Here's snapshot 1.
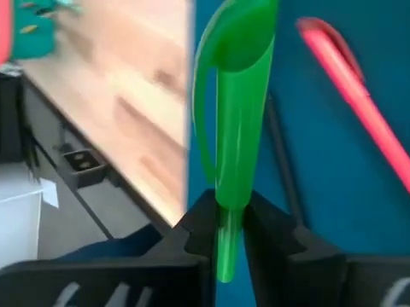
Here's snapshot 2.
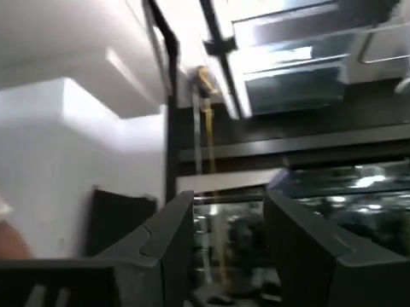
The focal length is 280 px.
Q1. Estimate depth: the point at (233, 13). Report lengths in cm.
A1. 213.1

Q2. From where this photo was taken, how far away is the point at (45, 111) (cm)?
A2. 334.8

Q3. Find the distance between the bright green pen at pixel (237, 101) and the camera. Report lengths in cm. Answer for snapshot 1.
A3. 7.4

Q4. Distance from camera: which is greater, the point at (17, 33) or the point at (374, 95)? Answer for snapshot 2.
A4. point at (374, 95)

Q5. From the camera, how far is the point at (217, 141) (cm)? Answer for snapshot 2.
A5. 423.1

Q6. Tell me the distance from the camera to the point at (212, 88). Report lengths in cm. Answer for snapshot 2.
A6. 387.7

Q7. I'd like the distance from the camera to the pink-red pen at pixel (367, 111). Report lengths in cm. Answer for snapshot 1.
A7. 17.6

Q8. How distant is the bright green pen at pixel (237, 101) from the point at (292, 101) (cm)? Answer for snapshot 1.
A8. 15.3

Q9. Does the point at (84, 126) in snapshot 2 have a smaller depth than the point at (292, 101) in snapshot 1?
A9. No.

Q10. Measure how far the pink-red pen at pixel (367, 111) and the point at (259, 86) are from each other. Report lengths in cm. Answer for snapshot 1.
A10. 13.8

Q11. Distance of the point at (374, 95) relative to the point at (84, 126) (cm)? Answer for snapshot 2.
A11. 394.4

